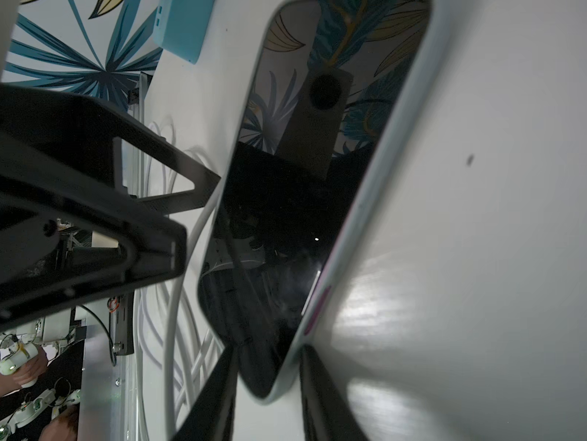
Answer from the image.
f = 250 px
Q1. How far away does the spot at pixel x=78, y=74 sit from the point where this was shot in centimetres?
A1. ~38.5 cm.

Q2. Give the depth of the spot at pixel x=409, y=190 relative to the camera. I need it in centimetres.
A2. ~7.7 cm.

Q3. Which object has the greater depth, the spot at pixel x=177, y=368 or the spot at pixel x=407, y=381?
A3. The spot at pixel x=177, y=368.

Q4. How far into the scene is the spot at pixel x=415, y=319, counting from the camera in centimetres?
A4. ~7.6 cm.

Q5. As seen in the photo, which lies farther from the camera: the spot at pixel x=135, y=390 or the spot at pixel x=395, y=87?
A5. The spot at pixel x=135, y=390.

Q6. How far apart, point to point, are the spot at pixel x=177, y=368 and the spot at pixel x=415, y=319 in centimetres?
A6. ~19.7 cm.

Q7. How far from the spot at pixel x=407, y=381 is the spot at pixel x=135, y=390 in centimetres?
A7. ~33.2 cm.

